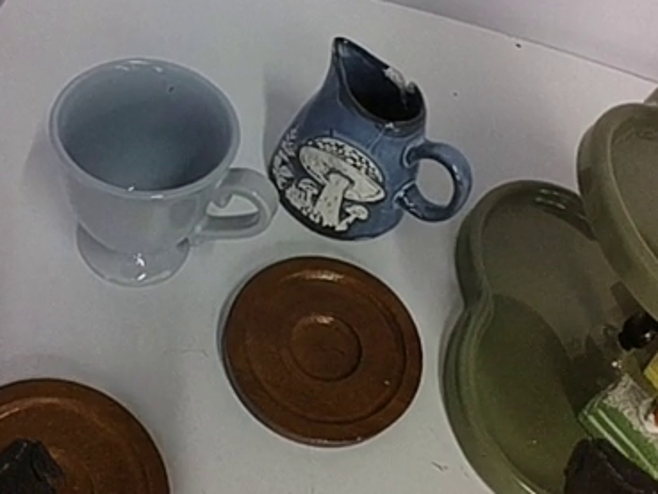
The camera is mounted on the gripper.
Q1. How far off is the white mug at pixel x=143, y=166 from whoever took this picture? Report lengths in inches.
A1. 12.5 in

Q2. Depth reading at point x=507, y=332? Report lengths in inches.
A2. 14.6 in

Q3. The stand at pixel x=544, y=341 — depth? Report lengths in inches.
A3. 14.8 in

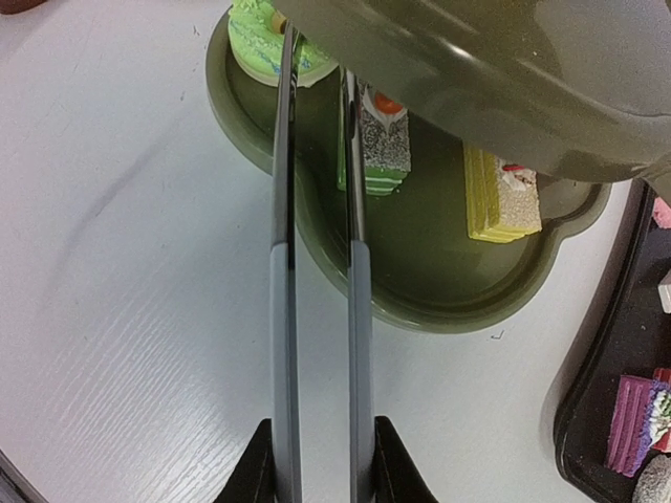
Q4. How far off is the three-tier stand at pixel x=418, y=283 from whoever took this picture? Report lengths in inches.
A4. 7.0 in

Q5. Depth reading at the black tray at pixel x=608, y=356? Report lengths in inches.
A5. 7.7 in

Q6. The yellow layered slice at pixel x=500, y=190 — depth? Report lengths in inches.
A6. 6.2 in

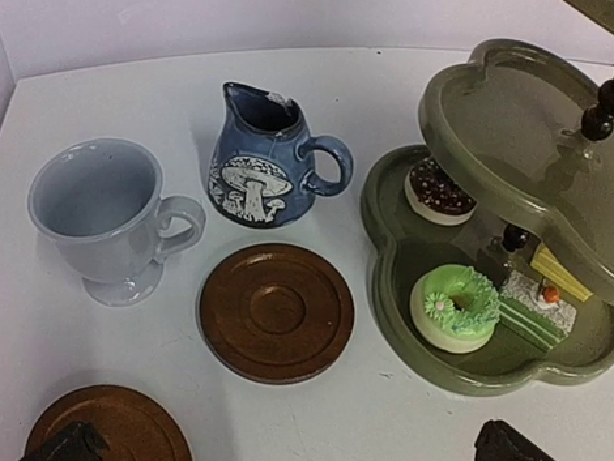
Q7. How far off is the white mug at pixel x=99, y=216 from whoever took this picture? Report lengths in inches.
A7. 11.8 in

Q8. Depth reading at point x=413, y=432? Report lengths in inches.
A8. 10.8 in

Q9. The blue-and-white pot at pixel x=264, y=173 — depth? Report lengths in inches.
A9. 13.0 in

